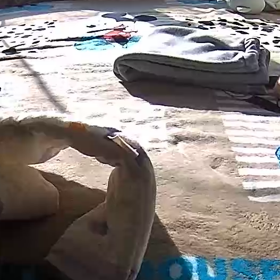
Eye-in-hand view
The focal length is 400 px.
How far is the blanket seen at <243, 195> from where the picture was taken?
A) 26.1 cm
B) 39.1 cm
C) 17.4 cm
B
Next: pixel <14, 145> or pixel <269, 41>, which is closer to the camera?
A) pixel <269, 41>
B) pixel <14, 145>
B
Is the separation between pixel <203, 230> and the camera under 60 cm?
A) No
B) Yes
B
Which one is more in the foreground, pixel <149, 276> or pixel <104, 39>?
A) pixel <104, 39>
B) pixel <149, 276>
B
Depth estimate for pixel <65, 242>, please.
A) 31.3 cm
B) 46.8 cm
A
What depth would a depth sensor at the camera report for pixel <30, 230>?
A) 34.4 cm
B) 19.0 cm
A
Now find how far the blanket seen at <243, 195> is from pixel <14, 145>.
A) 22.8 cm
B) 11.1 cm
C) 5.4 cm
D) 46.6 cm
A
